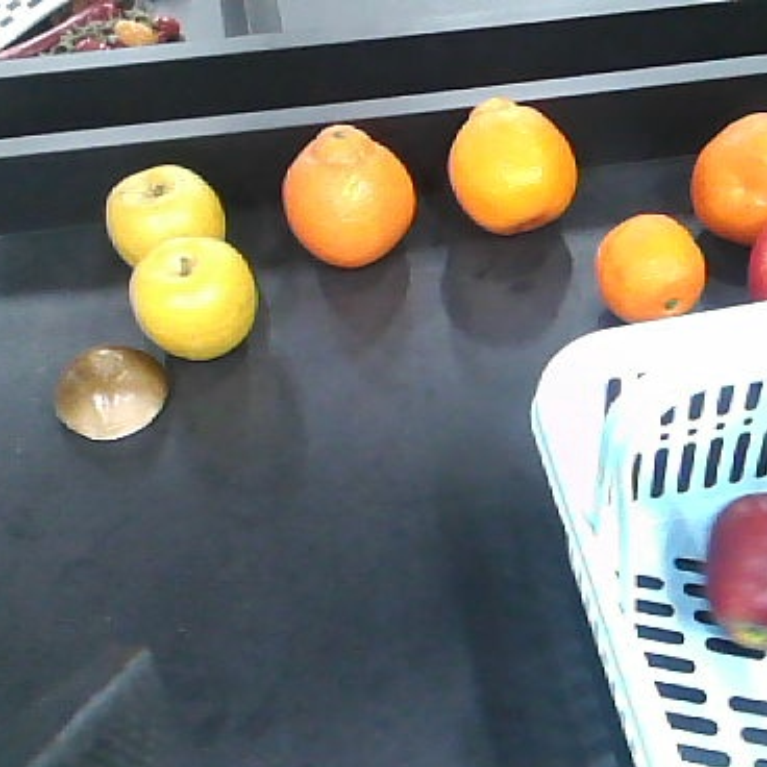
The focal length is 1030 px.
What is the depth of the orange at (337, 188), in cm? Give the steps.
Real span ≈ 9.0 cm
Edge pixels: (300, 151), (393, 244)
Span in the image = √((393 - 300)² + (244 - 151)²) = 132 px
Depth = focal length × real span / span in the image = 1030 × 9.0 / 132 = 70.2 cm
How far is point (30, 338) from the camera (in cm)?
73.0
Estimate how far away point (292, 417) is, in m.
0.68
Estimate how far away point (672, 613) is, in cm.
58.6
